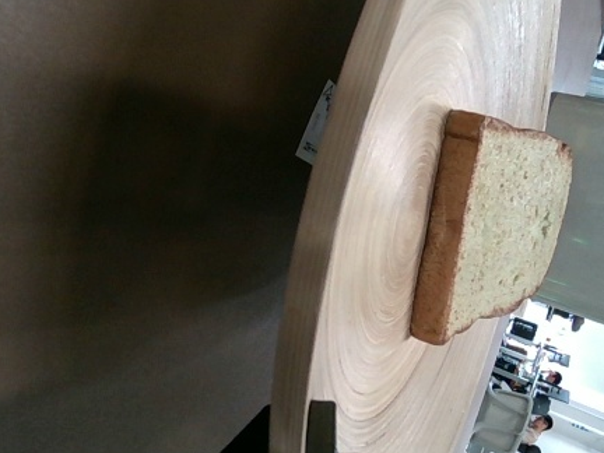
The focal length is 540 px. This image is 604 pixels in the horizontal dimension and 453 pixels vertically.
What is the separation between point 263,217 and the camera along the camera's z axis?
0.21 m

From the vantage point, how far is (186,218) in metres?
0.17

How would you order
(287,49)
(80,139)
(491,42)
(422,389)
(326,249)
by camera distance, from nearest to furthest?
(326,249) < (80,139) < (287,49) < (491,42) < (422,389)

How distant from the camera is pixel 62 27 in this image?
0.12 metres

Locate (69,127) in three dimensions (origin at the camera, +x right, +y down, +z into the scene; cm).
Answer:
(-5.4, -2.3, 12.8)

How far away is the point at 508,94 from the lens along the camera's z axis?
0.875 feet

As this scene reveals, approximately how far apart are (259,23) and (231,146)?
1.59 inches

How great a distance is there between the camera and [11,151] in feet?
0.39

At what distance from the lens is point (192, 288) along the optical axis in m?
0.18

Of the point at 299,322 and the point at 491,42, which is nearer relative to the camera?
the point at 299,322

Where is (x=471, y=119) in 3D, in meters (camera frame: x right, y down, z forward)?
(0.066, -0.042, 0.209)

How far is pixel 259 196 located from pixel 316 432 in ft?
0.31

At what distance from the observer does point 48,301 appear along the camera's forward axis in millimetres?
138

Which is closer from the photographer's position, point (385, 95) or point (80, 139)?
point (80, 139)

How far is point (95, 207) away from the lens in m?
0.14

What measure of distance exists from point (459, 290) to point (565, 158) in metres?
0.12

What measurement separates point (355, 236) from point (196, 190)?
52mm

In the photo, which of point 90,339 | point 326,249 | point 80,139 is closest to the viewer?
point 326,249

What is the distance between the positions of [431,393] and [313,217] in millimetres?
201

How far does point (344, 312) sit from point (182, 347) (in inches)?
2.38

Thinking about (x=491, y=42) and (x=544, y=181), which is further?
(x=544, y=181)

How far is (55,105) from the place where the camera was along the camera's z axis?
12.3 cm

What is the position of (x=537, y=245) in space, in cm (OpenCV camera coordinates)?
(13.0, 1.0, 29.3)
